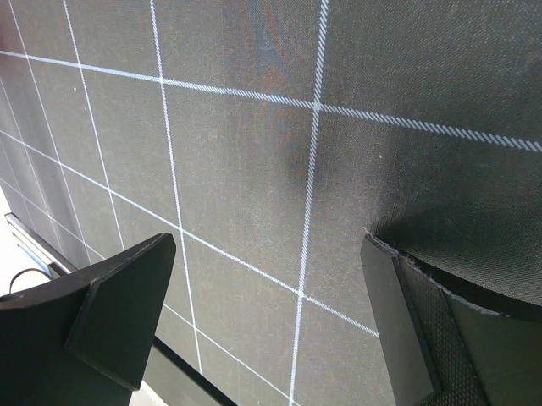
When the spot at pixel column 405, row 117 and the spot at pixel column 315, row 156 are compared by camera distance, the farther is the spot at pixel column 315, row 156.
The spot at pixel column 110, row 266 lies at roughly 9.9 centimetres from the camera.
The distance from the camera to the spot at pixel column 10, row 190 is 56.1 centimetres.
Measured in 3D, the distance from the spot at pixel column 244, row 260 to the spot at pixel column 110, row 266 is 12.3 centimetres.
The spot at pixel column 215, row 57 is at a depth of 16.7 centimetres.
The photo places the spot at pixel column 244, row 260 at a depth of 21.7 centimetres.
